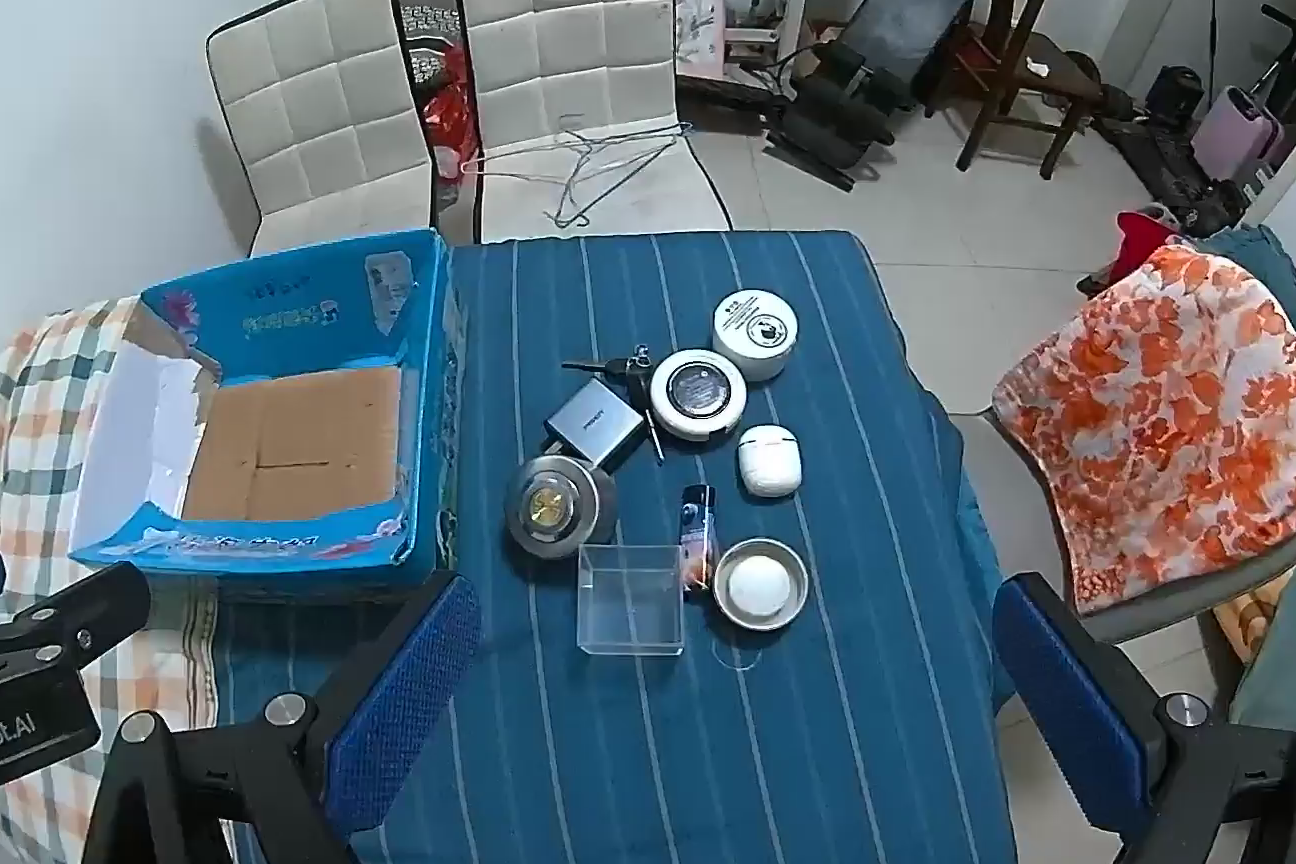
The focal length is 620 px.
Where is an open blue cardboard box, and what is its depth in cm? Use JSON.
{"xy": [427, 361], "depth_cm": 35.0}
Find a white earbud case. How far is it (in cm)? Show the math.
Pixel: (769, 461)
Edges: (763, 424), (776, 498)
Size in pixels = √((776 - 763)² + (498 - 424)²) = 75 px
Physical size ≈ 5.6 cm
Distance from the camera = focal length × physical size / size in pixels = 620 × 5.6 / 75 = 46.3 cm
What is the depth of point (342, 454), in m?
0.42
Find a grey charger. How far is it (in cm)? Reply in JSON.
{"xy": [597, 426], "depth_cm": 43.8}
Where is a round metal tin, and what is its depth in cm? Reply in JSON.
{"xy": [559, 506], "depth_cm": 37.6}
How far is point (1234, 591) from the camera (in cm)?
47.5
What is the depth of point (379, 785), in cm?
6.5
